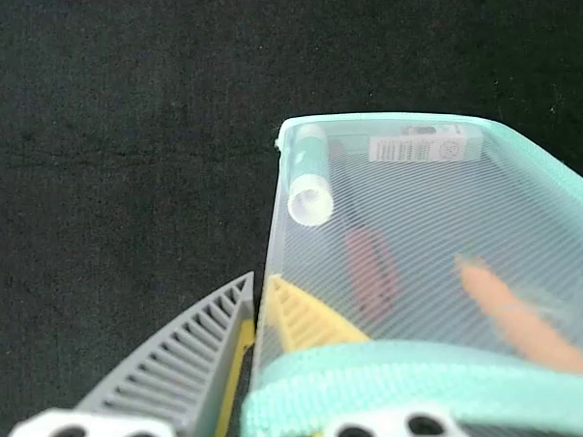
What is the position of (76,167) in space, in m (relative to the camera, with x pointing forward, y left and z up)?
(0.242, 0.119, 0.028)

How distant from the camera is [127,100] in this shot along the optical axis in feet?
0.783

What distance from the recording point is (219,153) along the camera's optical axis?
0.239m

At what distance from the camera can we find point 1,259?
0.247m

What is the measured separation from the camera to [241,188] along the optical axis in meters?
0.240

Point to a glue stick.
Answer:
(309, 175)

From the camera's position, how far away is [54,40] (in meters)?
0.238

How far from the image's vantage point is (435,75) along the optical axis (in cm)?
23.5

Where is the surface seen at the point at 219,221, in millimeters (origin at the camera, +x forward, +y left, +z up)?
(242, 40, -2)

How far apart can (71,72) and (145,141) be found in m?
0.055

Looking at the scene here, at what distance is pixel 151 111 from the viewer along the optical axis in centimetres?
23.9

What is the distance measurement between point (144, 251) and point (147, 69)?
10.0 cm

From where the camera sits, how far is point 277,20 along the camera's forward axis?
0.234 metres

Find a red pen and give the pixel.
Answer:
(369, 271)

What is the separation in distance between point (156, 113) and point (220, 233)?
0.074m

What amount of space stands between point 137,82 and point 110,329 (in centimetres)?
13.8
